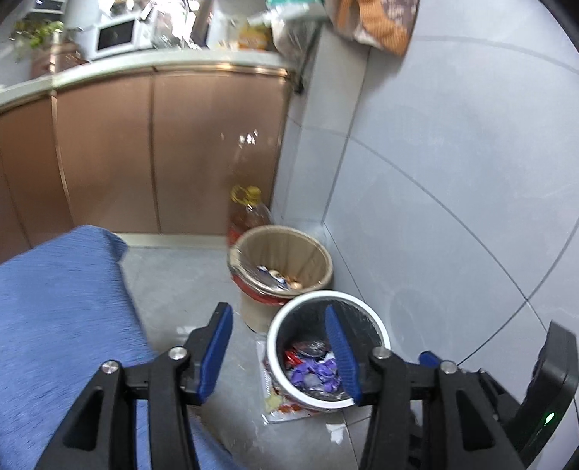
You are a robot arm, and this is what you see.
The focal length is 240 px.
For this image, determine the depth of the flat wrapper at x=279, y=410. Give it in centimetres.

Maybe 51 centimetres.

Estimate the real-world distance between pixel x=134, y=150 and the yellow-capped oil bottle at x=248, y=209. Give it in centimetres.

Around 46 centimetres.

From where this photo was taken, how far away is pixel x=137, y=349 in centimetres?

Pixel x=137, y=349 sits about 19 centimetres away.

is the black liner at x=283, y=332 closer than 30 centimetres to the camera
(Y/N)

N

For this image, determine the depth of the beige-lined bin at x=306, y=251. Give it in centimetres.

I'd estimate 75 centimetres.

